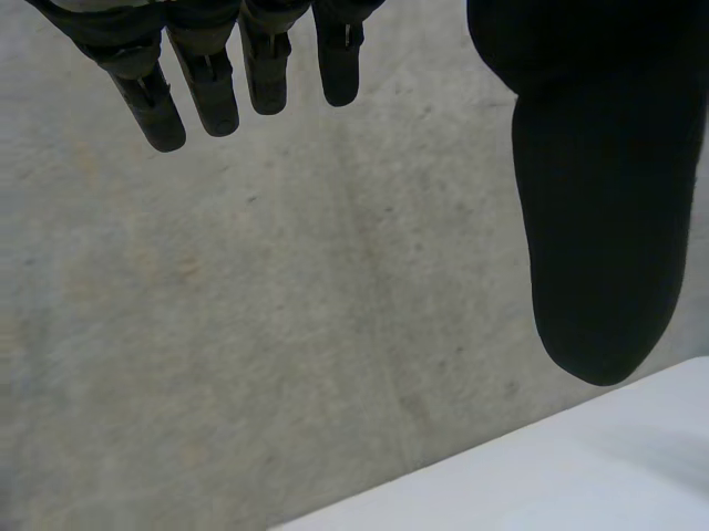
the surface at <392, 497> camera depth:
0.65 m
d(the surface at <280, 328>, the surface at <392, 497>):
0.30 m
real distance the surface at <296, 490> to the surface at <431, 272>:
0.40 m
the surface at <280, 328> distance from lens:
0.66 m
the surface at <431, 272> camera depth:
0.73 m
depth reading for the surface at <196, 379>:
0.63 m
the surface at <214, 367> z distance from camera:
0.64 m
